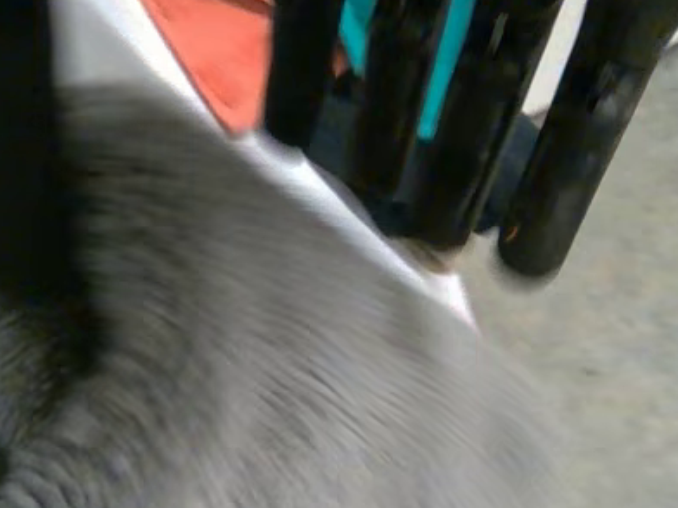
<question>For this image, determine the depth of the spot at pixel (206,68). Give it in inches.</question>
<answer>Approximately 14.7 inches.</answer>
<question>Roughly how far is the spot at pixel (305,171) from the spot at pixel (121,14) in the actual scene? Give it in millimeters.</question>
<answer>173 millimeters or so.</answer>
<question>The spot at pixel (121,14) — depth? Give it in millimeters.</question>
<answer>331 millimeters, roughly.</answer>
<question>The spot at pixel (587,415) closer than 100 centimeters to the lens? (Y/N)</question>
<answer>Y</answer>
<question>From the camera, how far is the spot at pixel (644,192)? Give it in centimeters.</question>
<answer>That's 78.3 centimeters.</answer>
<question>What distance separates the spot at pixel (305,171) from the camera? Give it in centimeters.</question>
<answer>47.2 centimeters or so.</answer>
